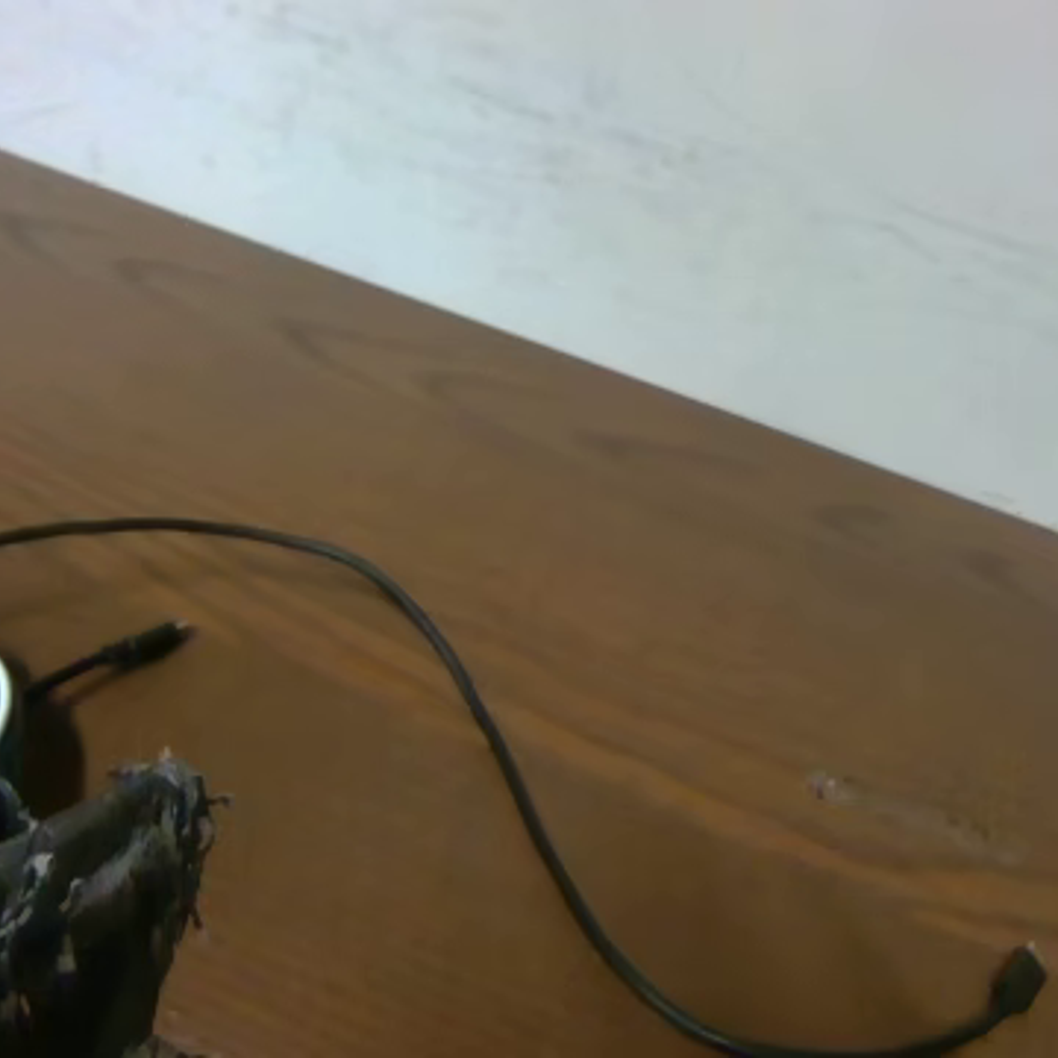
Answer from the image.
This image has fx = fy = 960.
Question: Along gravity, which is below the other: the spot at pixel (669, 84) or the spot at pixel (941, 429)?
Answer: It's the spot at pixel (941, 429).

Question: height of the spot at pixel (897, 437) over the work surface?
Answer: Its height is 19 mm.

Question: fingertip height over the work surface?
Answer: I'd estimate 168 mm.

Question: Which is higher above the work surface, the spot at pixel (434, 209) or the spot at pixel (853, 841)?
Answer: The spot at pixel (434, 209) is higher.

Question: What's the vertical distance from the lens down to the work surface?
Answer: It's 245 mm up.

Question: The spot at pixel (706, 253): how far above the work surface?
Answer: Its height is 90 mm.

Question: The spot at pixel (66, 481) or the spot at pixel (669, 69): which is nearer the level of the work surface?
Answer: It's the spot at pixel (66, 481).

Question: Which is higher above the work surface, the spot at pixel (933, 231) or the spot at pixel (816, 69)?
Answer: The spot at pixel (816, 69) is higher.

